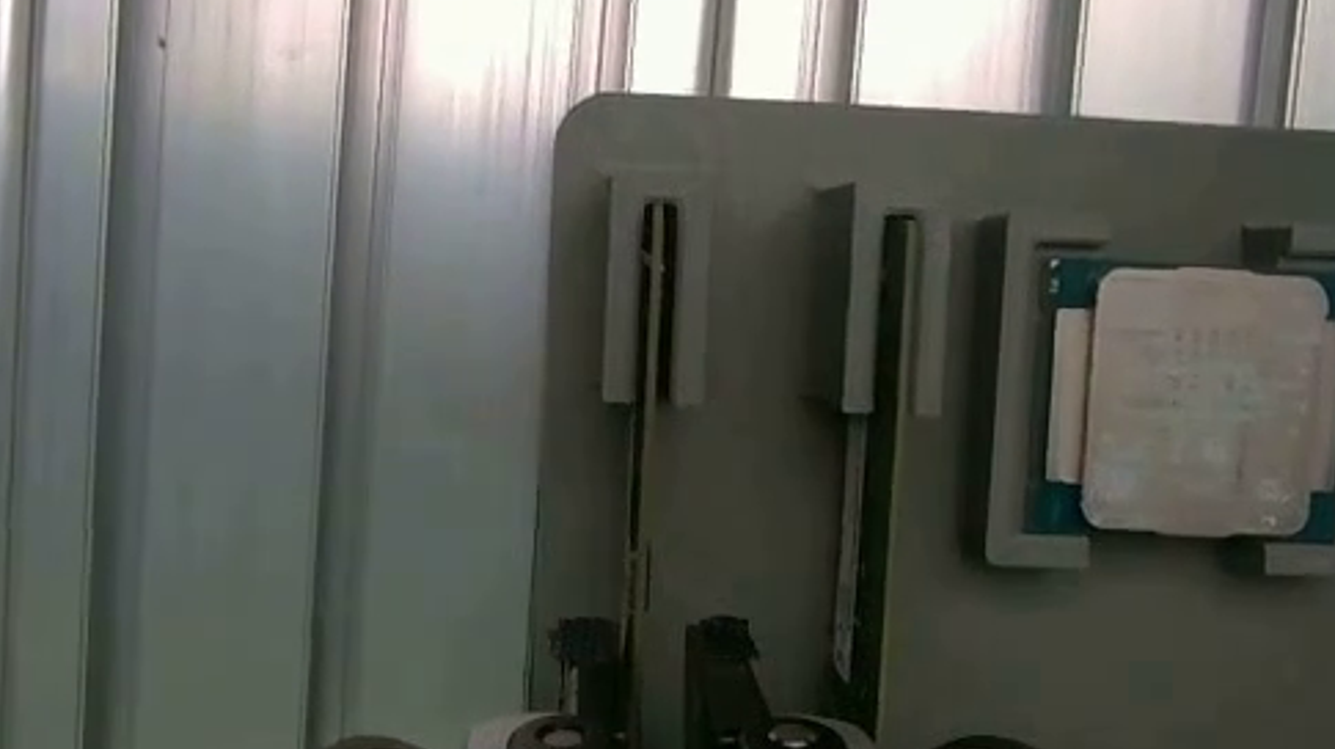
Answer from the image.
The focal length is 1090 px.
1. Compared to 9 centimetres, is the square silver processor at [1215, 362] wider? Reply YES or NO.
NO.
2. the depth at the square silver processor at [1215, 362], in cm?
17.2 centimetres.
